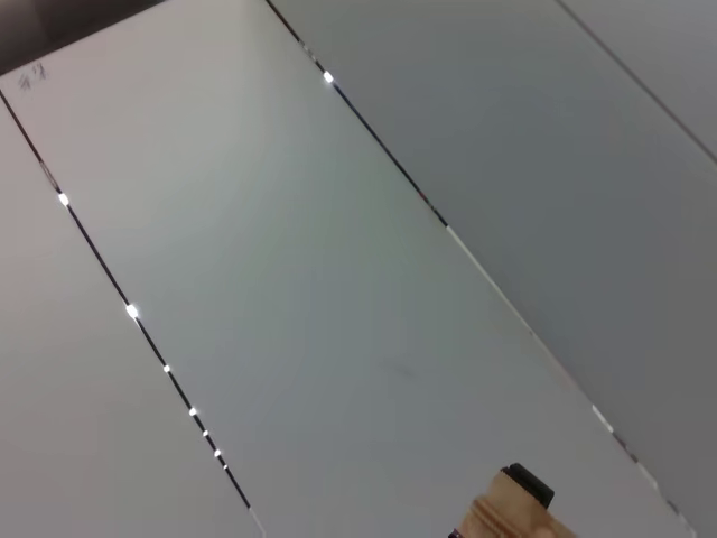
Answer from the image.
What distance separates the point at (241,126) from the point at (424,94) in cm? Approximately 27.0 cm.
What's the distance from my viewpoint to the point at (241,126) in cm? Approximately 92.8 cm.
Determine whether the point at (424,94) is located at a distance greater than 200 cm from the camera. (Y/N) N.
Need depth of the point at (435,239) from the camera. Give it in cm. Approximately 89.5 cm.
